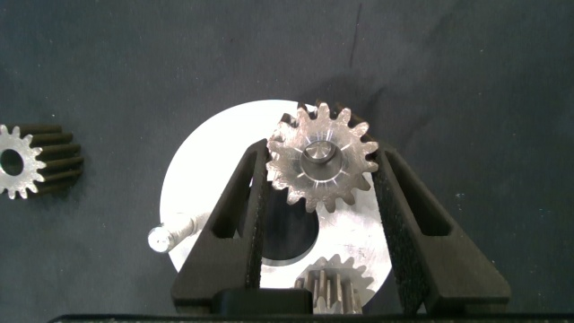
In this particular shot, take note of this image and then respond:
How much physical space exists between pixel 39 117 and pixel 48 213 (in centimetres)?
6.3

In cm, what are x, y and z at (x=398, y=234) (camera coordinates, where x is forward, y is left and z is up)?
(8.8, -3.3, -2.2)

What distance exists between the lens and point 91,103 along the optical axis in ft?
0.575

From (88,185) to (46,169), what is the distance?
2.9 cm

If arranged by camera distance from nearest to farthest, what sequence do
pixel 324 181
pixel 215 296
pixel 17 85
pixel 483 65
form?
pixel 215 296
pixel 324 181
pixel 483 65
pixel 17 85

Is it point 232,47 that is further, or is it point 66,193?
point 66,193

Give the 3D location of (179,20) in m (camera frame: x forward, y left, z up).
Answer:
(0.161, 0.062, 0.079)

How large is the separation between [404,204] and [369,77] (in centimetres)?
8.6

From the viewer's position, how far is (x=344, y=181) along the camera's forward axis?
0.108 metres

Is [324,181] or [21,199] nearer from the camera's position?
[324,181]

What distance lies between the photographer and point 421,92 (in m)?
0.150

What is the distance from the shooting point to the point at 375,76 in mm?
151

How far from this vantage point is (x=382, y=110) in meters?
0.153

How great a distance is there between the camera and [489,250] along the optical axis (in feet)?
0.514

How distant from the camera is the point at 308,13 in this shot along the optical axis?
0.151 m

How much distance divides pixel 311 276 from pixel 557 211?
0.132m

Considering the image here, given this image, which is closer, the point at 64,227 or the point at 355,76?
the point at 355,76

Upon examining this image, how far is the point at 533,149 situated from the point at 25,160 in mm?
267

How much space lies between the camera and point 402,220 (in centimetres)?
8.5

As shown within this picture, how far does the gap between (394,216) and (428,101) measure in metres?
0.085

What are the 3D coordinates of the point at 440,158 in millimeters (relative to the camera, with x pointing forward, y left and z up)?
(153, -79, 2)

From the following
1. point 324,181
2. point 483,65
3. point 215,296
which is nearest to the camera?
point 215,296

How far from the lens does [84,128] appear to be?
0.178 meters
